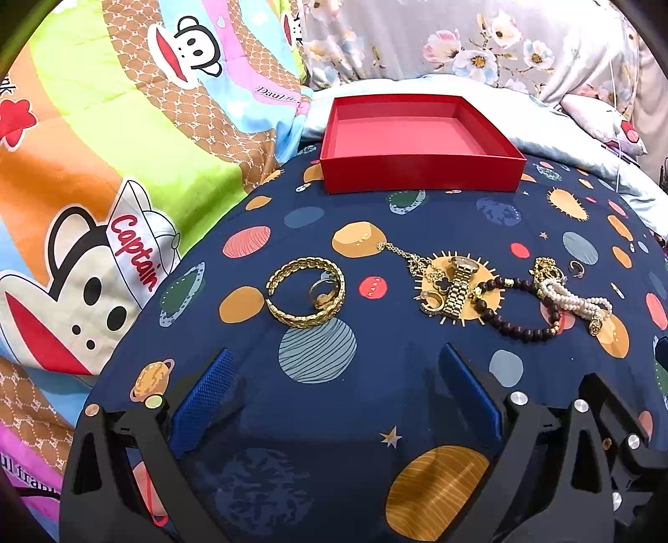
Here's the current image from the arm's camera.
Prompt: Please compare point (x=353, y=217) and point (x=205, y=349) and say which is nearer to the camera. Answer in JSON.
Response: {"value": "point (x=205, y=349)"}

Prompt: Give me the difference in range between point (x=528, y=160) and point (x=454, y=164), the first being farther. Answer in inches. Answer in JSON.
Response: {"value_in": 4}

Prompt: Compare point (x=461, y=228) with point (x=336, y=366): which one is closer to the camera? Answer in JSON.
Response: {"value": "point (x=336, y=366)"}

